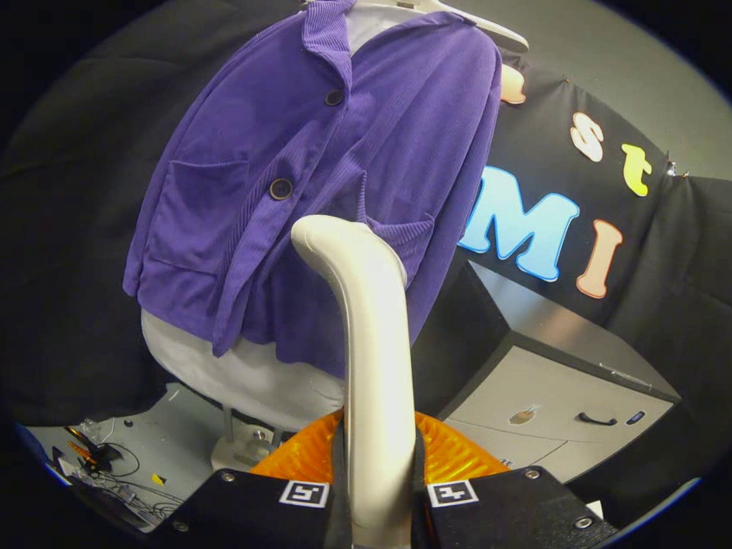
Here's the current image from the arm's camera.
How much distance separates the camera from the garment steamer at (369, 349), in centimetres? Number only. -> 12
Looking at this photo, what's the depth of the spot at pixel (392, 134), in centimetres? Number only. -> 24
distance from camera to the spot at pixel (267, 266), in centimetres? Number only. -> 24
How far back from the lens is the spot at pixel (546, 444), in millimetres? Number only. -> 282
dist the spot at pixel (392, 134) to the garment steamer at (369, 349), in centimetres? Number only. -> 23
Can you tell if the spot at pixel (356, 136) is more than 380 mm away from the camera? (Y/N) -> N.
